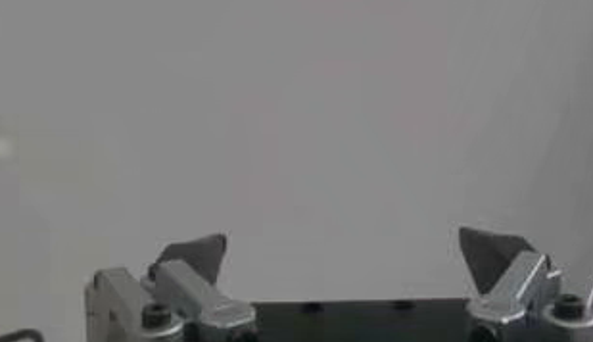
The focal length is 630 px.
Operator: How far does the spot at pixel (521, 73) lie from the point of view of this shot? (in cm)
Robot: Close to 53.4 cm.
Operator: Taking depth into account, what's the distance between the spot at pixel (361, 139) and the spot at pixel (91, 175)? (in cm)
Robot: Roughly 21.8 cm in a straight line.
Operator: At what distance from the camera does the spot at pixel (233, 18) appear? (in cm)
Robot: 51.0 cm from the camera.
